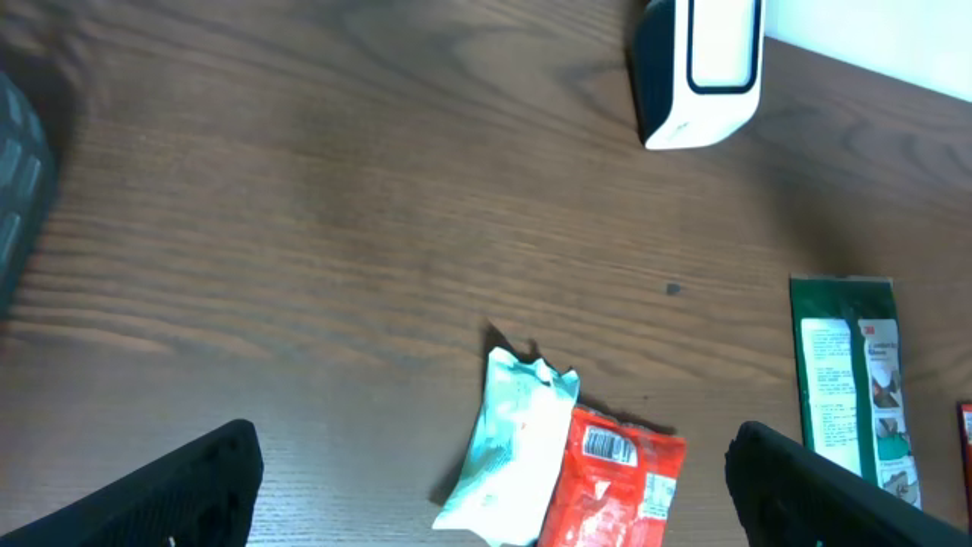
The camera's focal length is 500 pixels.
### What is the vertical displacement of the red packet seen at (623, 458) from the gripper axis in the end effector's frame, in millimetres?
Approximately 211 mm down.

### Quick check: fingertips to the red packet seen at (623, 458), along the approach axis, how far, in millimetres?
The red packet seen at (623, 458): 197 mm.

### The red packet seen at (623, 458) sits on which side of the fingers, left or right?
Right, no doubt.

